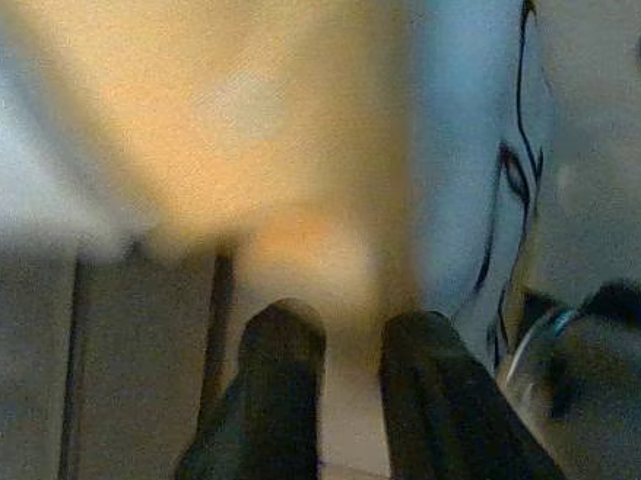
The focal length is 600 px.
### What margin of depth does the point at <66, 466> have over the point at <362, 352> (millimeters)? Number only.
319

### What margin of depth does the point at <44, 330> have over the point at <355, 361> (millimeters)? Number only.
275

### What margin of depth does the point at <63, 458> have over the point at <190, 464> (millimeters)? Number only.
343

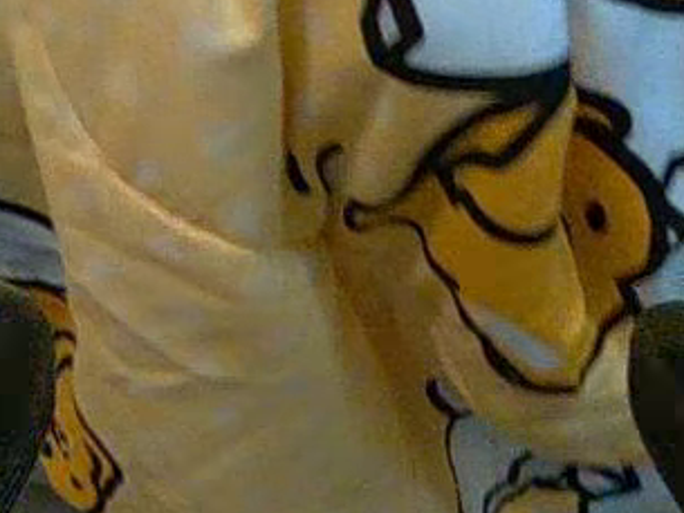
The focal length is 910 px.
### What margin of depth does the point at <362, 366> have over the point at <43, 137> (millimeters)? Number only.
69

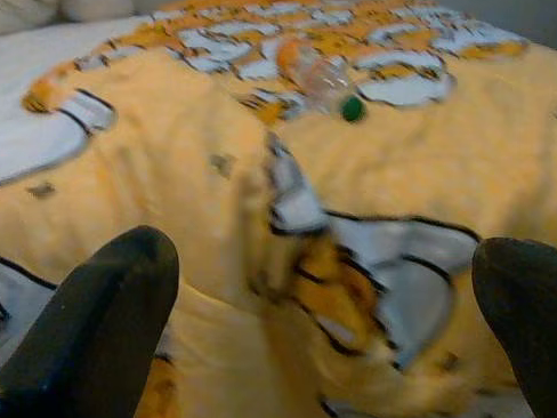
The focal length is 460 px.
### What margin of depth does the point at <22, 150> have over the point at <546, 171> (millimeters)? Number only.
69

